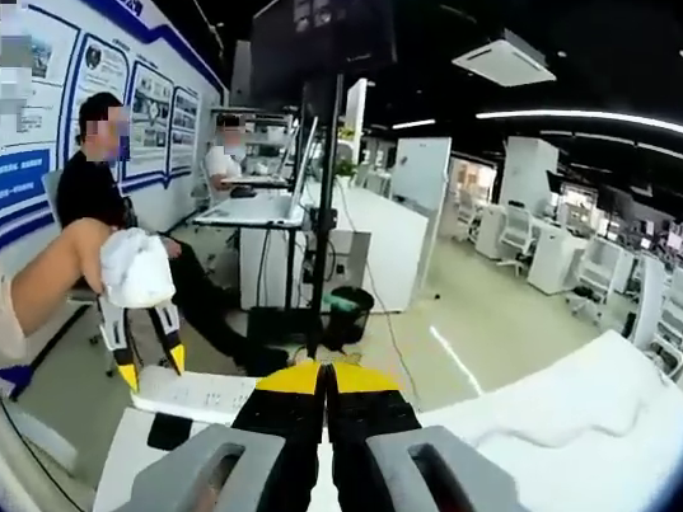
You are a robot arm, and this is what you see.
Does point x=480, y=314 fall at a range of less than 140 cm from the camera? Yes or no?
no

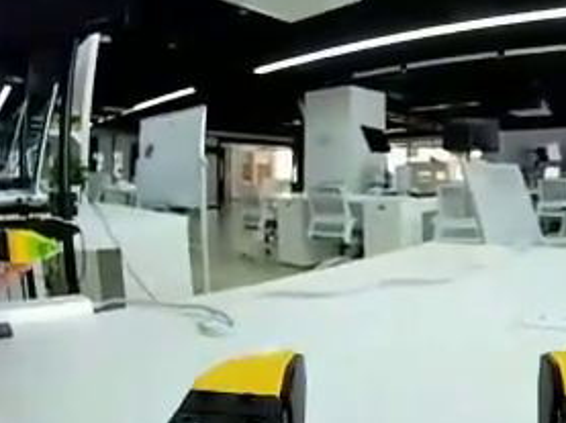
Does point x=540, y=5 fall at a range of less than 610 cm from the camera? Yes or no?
yes

